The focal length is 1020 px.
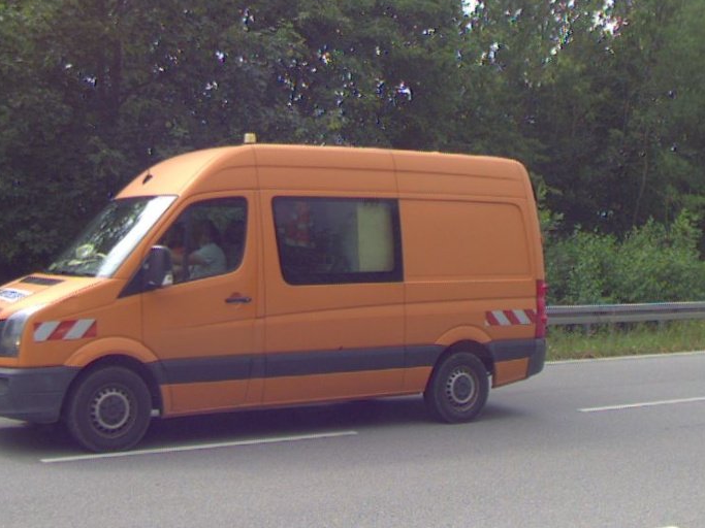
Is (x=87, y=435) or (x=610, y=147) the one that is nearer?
(x=87, y=435)

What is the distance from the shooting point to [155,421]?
352 inches

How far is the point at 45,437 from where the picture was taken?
27.2 feet

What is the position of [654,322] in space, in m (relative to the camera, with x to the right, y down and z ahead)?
(5.59, 1.05, 19.66)

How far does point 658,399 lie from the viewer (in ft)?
38.3

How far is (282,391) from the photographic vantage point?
358 inches

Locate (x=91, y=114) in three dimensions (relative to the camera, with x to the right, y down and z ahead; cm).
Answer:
(-372, -203, 1415)

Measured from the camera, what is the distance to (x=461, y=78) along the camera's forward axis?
25.3 meters

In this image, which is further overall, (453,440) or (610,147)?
(610,147)

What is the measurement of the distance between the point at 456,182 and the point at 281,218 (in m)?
2.06

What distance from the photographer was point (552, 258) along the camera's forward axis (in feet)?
35.9

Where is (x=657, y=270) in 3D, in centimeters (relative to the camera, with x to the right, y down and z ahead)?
(611, 13, 2133)

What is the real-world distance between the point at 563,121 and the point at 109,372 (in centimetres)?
2527

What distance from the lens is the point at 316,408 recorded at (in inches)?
401

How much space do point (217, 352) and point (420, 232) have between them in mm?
2704

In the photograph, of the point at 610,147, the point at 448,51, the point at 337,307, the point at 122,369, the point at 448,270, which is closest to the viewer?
the point at 122,369

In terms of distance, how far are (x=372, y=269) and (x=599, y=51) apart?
29.4 metres

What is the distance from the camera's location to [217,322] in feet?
28.9

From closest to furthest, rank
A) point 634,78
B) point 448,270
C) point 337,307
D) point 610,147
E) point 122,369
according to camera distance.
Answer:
point 122,369 < point 337,307 < point 448,270 < point 610,147 < point 634,78

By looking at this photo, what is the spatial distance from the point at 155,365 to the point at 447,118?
16157 mm

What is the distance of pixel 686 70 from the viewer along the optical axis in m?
29.2

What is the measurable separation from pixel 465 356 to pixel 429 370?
1.34ft
